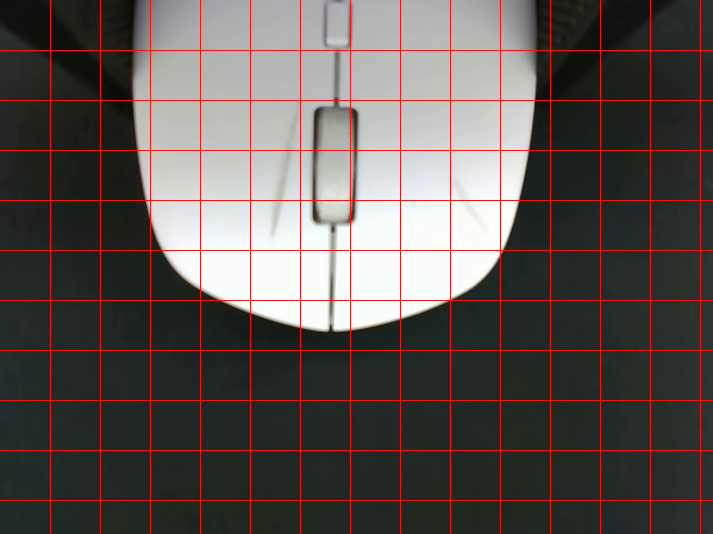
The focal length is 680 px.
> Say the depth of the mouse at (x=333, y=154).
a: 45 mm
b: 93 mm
b
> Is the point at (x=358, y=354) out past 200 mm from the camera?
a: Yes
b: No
b
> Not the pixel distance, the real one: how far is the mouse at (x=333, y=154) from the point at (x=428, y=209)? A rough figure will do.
15 mm
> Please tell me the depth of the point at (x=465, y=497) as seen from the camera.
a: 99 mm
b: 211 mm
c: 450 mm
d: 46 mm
a
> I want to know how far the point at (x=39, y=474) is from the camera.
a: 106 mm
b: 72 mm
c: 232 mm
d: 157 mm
a
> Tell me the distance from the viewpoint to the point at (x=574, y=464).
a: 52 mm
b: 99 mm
b
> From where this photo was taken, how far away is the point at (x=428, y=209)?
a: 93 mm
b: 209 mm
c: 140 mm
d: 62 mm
a
